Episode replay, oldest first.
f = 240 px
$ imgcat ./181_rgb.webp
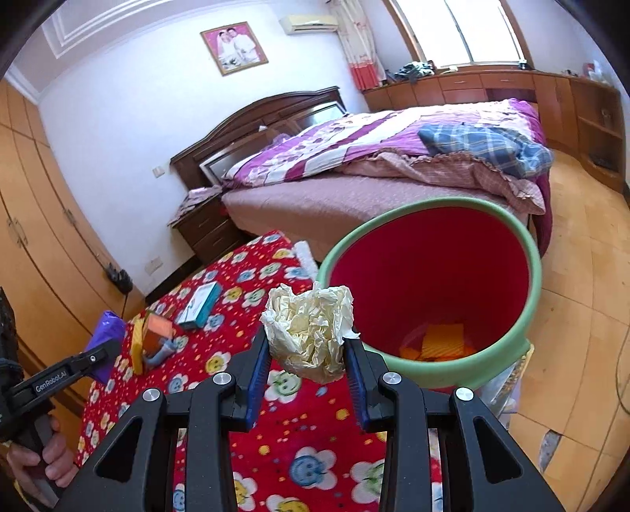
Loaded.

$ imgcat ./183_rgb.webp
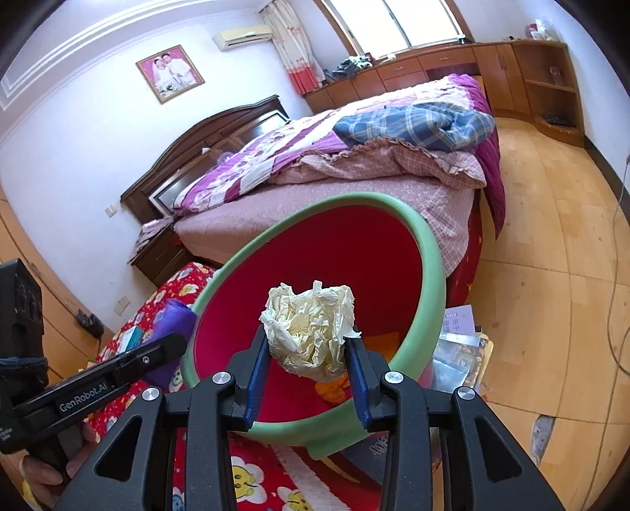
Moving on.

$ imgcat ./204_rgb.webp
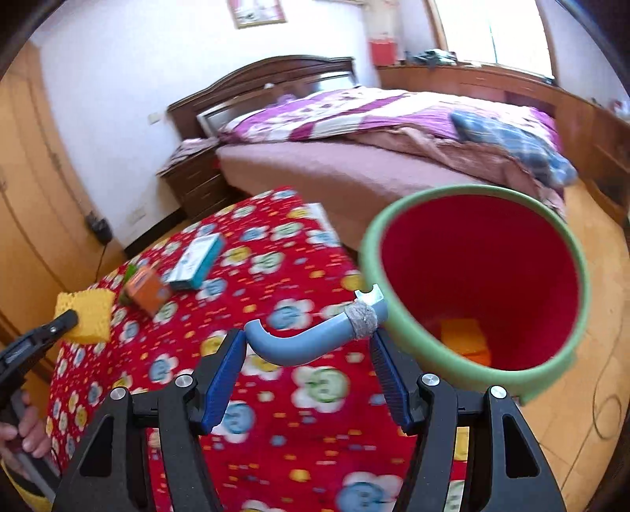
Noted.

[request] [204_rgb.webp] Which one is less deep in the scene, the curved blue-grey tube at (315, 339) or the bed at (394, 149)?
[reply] the curved blue-grey tube
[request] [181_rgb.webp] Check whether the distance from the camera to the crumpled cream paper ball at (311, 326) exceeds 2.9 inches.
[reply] yes
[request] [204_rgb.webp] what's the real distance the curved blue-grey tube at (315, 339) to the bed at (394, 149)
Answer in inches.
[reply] 30.1 inches
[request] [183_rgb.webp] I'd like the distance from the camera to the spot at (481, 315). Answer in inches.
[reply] 23.9 inches
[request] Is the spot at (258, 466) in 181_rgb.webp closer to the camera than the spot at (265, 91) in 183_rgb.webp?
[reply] yes
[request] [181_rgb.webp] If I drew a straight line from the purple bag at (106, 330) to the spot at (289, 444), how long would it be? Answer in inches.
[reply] 7.9 inches
